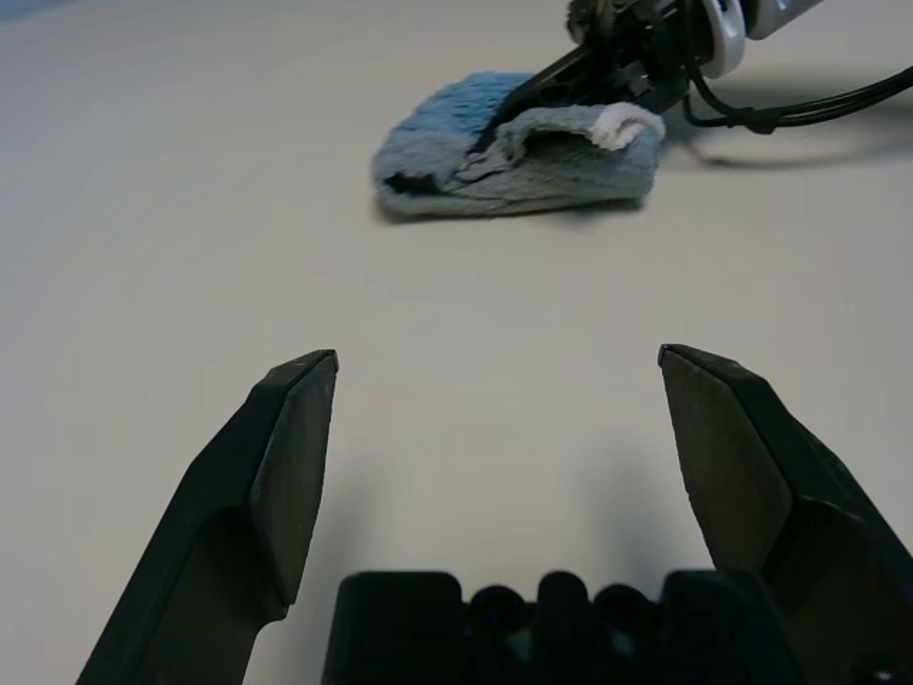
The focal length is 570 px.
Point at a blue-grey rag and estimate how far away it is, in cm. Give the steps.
Pixel: (557, 157)
Edges: (382, 145), (660, 141)
Size in pixels = sqrt((660 - 382)^2 + (145 - 141)^2) = 278 px
Actual size ≈ 13.9 cm
Depth = focal length * actual size / size in pixels = 570 * 13.9 / 278 = 28.5 cm
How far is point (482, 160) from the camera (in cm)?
28.2
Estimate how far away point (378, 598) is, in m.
0.065
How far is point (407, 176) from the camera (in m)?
0.290
